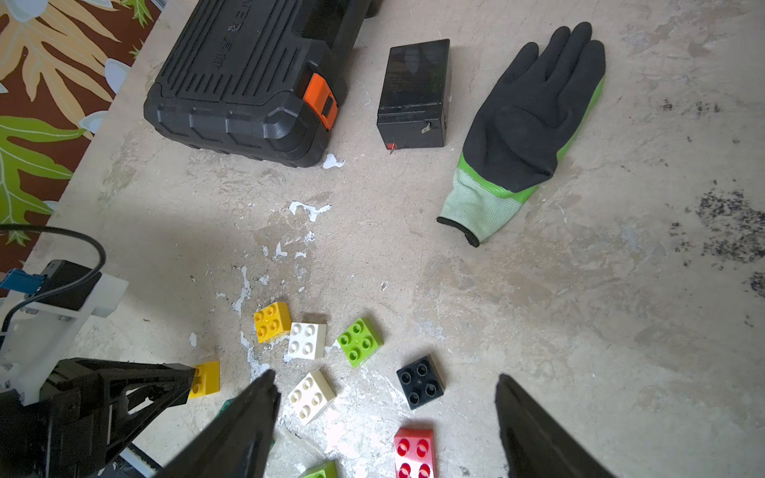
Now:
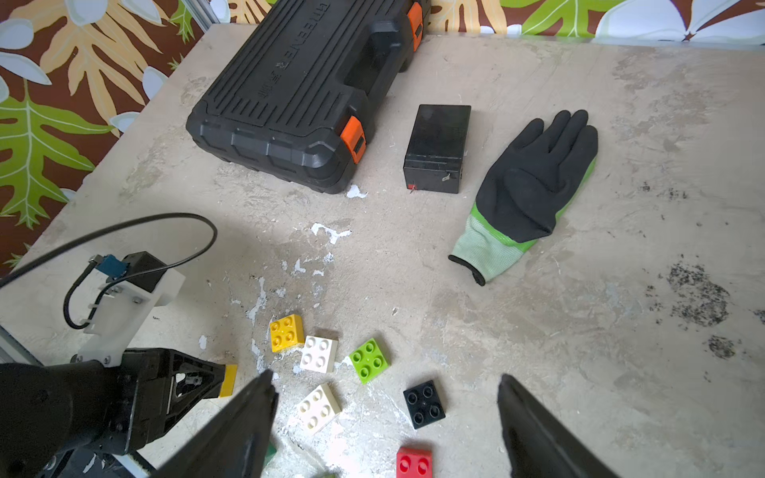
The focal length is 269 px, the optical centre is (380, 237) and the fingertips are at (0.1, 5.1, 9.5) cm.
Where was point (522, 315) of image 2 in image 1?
[524, 274]
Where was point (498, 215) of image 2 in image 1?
[489, 164]
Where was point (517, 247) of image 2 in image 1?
[514, 198]
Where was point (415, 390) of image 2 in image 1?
[409, 368]
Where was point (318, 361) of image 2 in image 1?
[306, 347]
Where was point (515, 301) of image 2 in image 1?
[516, 259]
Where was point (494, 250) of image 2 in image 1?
[487, 205]
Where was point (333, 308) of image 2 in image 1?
[319, 290]
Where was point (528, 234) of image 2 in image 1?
[525, 180]
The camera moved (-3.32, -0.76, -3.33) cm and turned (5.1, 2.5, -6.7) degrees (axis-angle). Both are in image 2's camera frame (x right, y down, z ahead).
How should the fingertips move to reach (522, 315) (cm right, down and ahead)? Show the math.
In image 1: (524, 274)
Lens distortion: small
Corrected for the turn = (524, 274) rotated by (-5.1, -2.5, 6.7) degrees = (505, 314)
Parallax in x = 505 - 522 = -17 px
Pixels from centre = 505 - 380 = 125 px
Depth = (focal length * move right - pixels from centre * move ahead) / parallax = (269 * (-3.32) - 125 * (-3.33)) / (-17) = (-893.08 - (-416.25)) / (-17) = -476.83 / (-17) = 28.0 cm
Right of the camera ≈ 14.7 cm
Down from the camera ≈ 7.5 cm
Offset = (right, down, depth) - fingertips = (14.7, 7.5, 28.0) - (0.1, 5.1, 9.5) = (14.6, 2.4, 18.5) cm
Is that point where the fingertips would close? no
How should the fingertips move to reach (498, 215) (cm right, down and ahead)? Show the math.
In image 1: (489, 164)
Lens distortion: small
Corrected for the turn = (489, 164) rotated by (-5.1, -2.5, 6.7) degrees = (480, 202)
Parallax in x = 480 - 498 = -18 px
Pixels from centre = 480 - 380 = 100 px
Depth = (focal length * move right - pixels from centre * move ahead) / parallax = (269 * (-3.32) - 100 * (-3.33)) / (-18) = (-893.08 - (-333)) / (-18) = -560.08 / (-18) = 31.1 cm
Right of the camera = (x - centre x) * depth / focal length = (498 - 380) * 31.1 / 269 = 13.6 cm
Down from the camera = (y - centre y) * depth / focal length = (215 - 237) * 31.1 / 269 = -2.5 cm
Offset = (right, down, depth) - fingertips = (13.6, -2.5, 31.1) - (0.1, 5.1, 9.5) = (13.5, -7.6, 21.6) cm
Is that point where the fingertips would close? no
